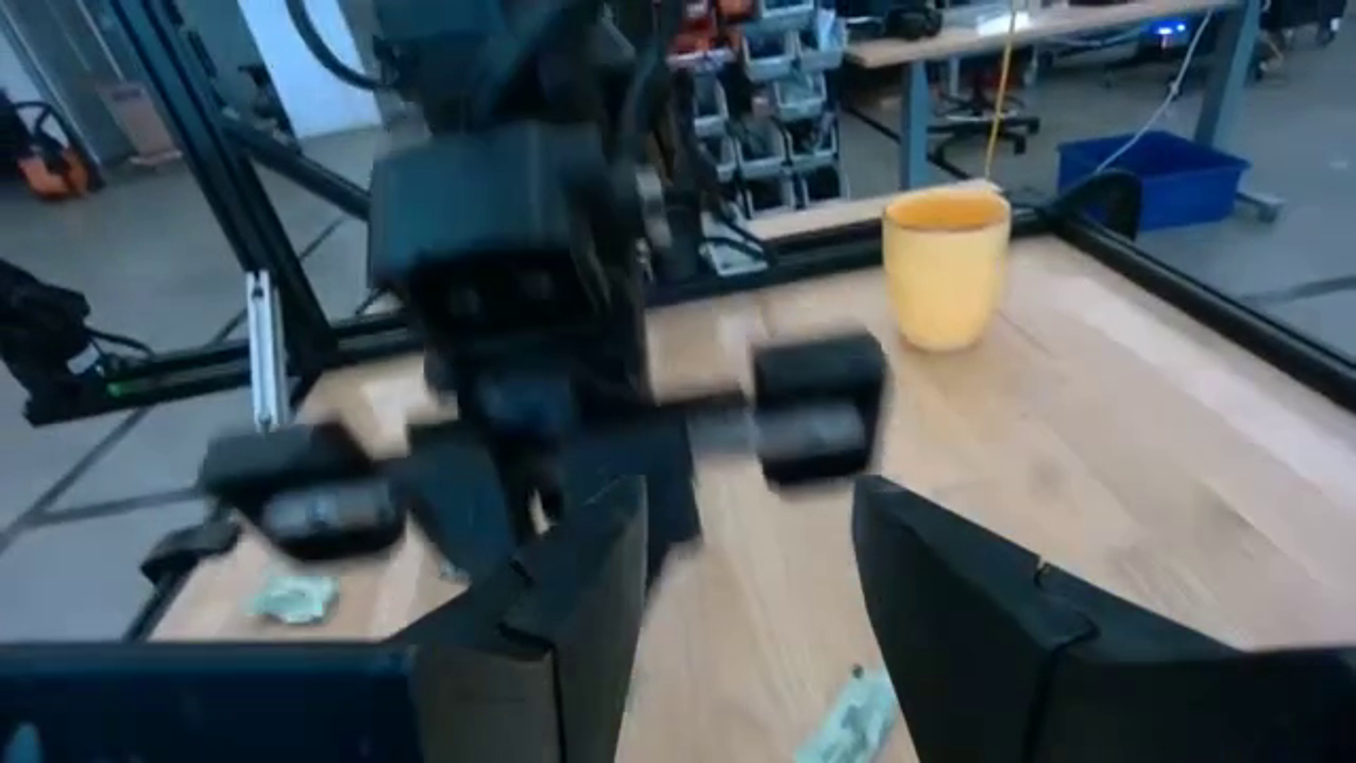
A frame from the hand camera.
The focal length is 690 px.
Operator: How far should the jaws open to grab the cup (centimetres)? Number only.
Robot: 8.1
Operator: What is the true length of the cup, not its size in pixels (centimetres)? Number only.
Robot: 12.2
